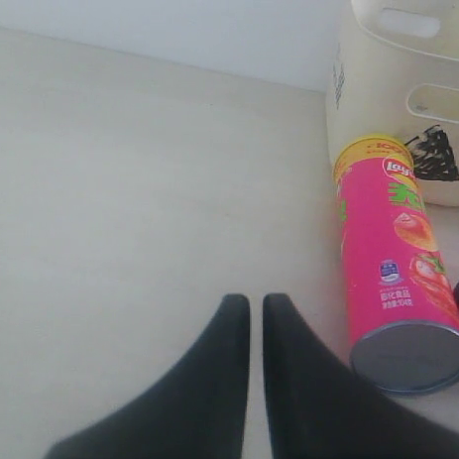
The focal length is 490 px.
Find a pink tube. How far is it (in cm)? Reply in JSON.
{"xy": [396, 257], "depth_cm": 30.6}
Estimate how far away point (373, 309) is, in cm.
28.1
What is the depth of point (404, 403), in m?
0.301
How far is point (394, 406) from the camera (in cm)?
6.5
